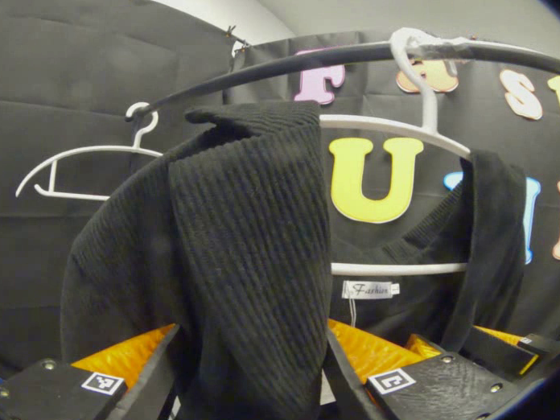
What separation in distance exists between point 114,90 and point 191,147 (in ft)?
3.17

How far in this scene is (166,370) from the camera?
0.278ft

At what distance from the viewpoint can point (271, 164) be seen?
89mm

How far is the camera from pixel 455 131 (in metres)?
0.70

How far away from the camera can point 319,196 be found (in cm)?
9.2

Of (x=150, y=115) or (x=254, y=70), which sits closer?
(x=254, y=70)

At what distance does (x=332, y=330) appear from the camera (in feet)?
0.38

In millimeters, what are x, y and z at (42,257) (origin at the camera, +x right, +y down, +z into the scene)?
(-768, 198, 558)

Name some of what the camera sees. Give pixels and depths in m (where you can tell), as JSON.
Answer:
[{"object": "white hanger", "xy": [376, 124]}, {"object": "rail", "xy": [295, 60], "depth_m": 0.206}]

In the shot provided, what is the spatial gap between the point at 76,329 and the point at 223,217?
0.14 m

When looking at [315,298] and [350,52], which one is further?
[350,52]

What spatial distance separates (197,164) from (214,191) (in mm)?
13

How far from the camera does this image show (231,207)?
0.09 meters

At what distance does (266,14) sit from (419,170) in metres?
2.36

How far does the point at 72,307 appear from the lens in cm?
11.2

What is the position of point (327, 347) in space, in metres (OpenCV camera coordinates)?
(0.023, 0.069, 0.097)

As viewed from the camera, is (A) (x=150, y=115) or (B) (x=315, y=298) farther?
(A) (x=150, y=115)

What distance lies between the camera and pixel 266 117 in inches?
3.98
